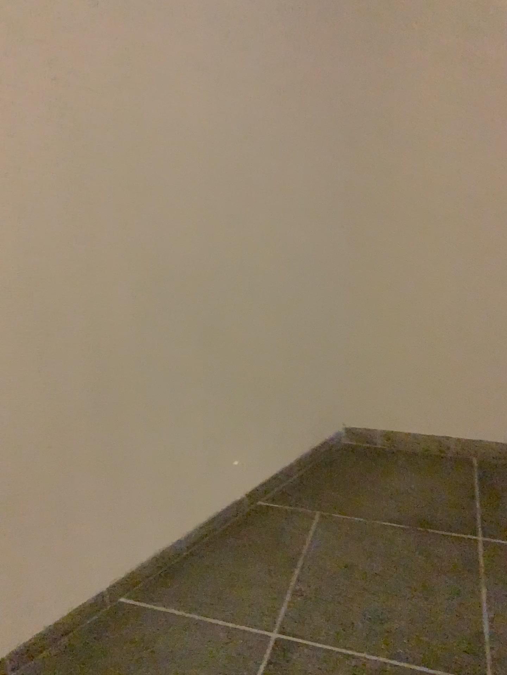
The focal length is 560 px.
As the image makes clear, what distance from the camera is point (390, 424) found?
251cm

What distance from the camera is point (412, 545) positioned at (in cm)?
185

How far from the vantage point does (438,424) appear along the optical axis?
2.45 meters

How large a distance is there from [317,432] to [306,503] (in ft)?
1.38

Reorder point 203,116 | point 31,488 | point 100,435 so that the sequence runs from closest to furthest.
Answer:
point 31,488 < point 100,435 < point 203,116

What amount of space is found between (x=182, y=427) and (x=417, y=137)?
54.5 inches

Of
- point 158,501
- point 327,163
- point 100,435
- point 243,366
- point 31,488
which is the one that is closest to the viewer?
point 31,488

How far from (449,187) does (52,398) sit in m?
1.62

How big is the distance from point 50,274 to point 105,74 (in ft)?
1.69

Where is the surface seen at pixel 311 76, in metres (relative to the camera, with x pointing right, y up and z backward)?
(0.21, 0.92, -2.04)

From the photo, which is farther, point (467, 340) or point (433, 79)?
point (467, 340)

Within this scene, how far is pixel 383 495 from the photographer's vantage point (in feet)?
7.00

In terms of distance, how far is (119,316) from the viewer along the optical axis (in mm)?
1543

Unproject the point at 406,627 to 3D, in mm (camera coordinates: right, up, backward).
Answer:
(420, -811, -1529)

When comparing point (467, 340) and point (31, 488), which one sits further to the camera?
point (467, 340)

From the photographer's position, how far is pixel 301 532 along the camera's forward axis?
1.94m

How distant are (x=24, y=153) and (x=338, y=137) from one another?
4.24 ft

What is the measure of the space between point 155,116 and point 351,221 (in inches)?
39.7

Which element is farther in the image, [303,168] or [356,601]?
[303,168]

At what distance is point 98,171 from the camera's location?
1415 mm

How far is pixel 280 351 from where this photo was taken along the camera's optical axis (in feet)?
7.04

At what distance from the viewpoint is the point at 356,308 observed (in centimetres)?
239

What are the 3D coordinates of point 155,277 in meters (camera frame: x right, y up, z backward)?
(-0.28, 0.15, -1.62)
